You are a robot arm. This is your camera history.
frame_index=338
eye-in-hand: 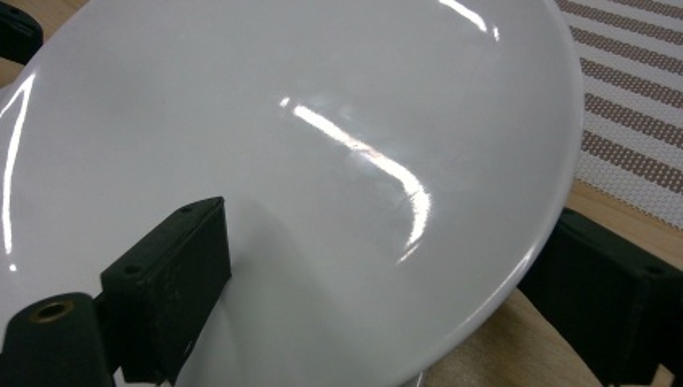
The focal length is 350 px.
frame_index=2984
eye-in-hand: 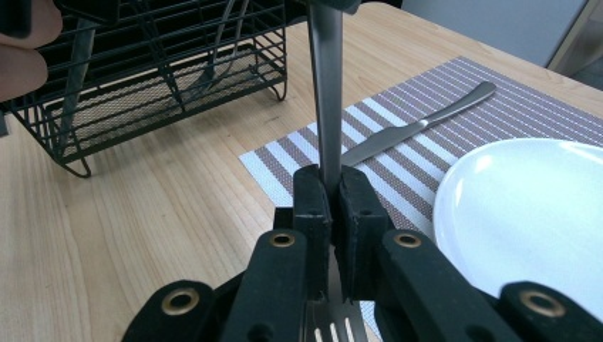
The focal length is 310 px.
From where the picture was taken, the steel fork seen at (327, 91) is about 8.0 centimetres away.
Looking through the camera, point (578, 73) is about 139.8 centimetres away.
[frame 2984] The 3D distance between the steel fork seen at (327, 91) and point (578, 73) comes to 187.5 centimetres.
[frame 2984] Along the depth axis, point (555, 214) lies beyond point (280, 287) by 15.7 centimetres.
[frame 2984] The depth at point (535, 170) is 23.5 centimetres.
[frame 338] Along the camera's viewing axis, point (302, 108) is 12.4 centimetres out.
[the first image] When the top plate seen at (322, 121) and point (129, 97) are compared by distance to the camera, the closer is the top plate seen at (322, 121).
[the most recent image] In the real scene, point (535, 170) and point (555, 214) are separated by 3.8 centimetres, point to point.
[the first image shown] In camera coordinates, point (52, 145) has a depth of 12.6 centimetres.
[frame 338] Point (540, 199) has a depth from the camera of 7.7 centimetres.
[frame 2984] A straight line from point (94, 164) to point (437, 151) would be 29.4 centimetres long.
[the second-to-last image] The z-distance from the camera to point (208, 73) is 14.1 centimetres.
